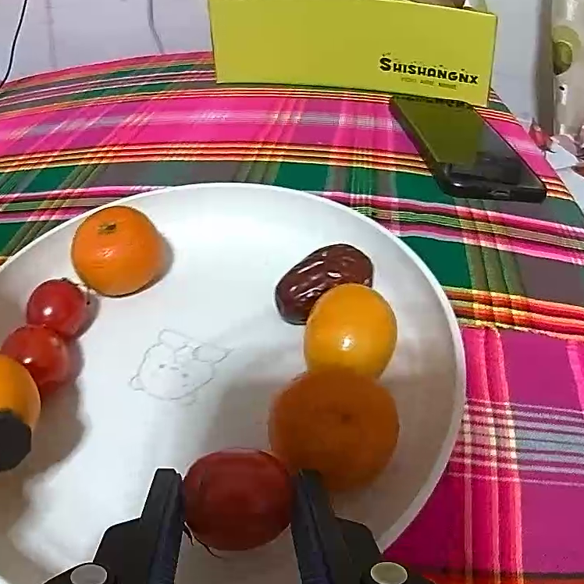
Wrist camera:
Operator: If a robot told to pick up whichever of the dark phone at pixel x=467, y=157 or the red fruit at pixel x=236, y=492 is on the right grabbed the wrong one, which did it grab?
Robot: the red fruit
Operator: Would nudging the camera leftward bring the dark phone closer to the middle of the view?
Robot: no
Operator: From the camera's view, the yellow fruit at pixel x=350, y=329 is not on which side of the red fruit at pixel x=236, y=492: left or right?
Robot: left
Operator: In a depth map from this camera where larger values mean farther, would the red fruit at pixel x=236, y=492 have a smaller value than the dark phone?
Robot: yes
